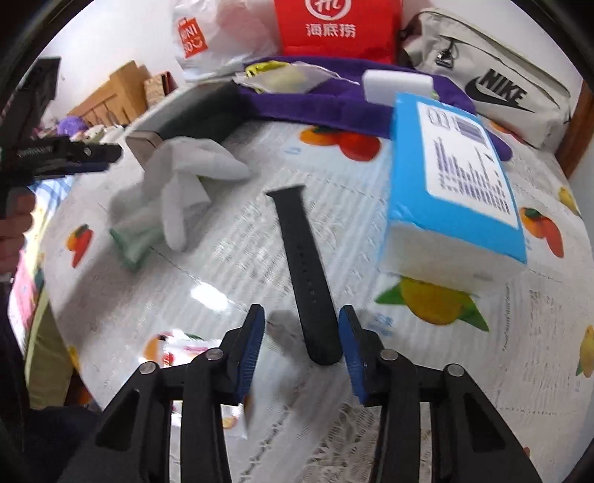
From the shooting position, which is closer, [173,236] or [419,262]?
[419,262]

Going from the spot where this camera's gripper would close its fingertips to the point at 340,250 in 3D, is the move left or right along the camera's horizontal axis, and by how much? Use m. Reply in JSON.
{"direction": "right", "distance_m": 0.024}

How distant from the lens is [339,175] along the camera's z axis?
7.24 inches

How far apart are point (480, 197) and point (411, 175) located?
0.138ft

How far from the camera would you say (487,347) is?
104 millimetres

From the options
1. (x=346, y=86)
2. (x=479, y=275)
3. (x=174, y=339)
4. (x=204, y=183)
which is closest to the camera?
(x=479, y=275)

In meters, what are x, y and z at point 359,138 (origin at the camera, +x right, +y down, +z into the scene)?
(0.059, -0.117, 0.208)

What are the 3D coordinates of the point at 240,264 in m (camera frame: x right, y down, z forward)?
(-0.042, 0.008, 0.151)

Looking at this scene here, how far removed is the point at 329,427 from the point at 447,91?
1.286 feet

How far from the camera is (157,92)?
1.928 feet

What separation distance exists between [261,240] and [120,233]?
0.142m

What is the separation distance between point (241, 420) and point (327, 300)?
0.089 m

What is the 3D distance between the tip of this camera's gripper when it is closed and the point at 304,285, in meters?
0.019

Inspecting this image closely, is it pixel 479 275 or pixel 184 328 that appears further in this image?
pixel 184 328

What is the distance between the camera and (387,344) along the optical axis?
117mm

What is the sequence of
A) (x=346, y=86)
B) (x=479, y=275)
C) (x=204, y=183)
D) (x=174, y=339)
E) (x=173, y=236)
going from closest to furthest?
(x=479, y=275) < (x=174, y=339) < (x=173, y=236) < (x=204, y=183) < (x=346, y=86)

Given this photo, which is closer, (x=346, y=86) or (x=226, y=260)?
(x=226, y=260)

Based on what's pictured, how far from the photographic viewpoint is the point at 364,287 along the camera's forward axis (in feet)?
0.445

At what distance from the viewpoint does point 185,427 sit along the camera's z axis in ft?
0.130

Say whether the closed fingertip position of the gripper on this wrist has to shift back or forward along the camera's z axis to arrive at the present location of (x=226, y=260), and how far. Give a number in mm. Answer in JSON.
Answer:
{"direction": "forward", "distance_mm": 24}

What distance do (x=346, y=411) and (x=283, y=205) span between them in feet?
0.479

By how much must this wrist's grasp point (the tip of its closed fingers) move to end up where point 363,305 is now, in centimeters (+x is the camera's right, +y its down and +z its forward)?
(3.5, -0.5, 0.1)

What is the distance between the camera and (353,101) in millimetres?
186

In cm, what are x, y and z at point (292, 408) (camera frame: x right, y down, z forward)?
(-0.5, 8.6, 10.5)

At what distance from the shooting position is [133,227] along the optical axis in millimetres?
161

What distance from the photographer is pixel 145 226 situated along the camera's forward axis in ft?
0.544

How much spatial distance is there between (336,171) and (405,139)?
76 millimetres
